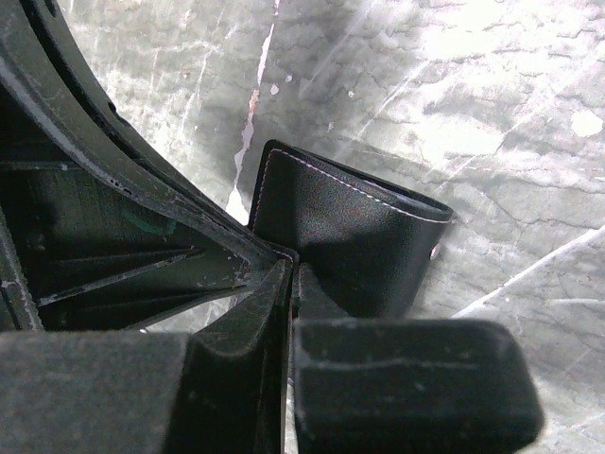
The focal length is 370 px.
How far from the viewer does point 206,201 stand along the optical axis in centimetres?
13.1

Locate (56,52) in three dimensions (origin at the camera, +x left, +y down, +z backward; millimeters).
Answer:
(65, -44, -94)

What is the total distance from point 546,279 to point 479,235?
0.083ft

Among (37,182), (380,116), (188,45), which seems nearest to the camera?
(37,182)

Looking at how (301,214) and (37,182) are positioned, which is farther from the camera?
(301,214)

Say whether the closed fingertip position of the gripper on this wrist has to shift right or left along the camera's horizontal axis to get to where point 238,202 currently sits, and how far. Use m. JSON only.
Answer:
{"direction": "left", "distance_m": 0.032}

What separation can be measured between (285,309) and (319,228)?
1.98 inches

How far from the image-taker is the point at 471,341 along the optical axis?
3.3cm

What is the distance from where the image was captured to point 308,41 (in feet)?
0.47

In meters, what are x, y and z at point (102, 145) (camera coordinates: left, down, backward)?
(0.052, -0.020, -0.093)

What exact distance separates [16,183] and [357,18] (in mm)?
117

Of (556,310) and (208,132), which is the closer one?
(556,310)

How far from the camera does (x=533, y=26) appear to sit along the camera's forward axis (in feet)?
0.35

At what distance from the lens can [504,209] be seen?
0.12 metres

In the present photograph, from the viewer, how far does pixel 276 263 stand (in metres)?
0.14

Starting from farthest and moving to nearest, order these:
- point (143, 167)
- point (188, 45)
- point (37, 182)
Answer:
point (188, 45) > point (143, 167) > point (37, 182)

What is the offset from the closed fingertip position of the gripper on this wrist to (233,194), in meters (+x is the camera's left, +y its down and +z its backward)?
(0.035, -0.032, -0.037)

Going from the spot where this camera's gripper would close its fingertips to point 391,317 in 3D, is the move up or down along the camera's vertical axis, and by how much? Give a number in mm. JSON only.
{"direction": "down", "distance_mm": 19}

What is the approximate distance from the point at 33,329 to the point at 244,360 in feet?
0.30

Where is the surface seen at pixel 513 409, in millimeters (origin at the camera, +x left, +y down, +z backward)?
(-16, 15, -30)

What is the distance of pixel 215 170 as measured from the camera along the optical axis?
0.618 feet

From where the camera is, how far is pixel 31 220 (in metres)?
0.10

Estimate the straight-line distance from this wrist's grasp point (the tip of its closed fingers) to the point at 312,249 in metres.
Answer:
0.009

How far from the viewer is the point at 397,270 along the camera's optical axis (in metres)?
0.13

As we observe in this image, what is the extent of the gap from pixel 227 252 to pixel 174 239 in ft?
0.06

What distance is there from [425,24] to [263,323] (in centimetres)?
10.7

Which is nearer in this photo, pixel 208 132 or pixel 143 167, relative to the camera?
pixel 143 167
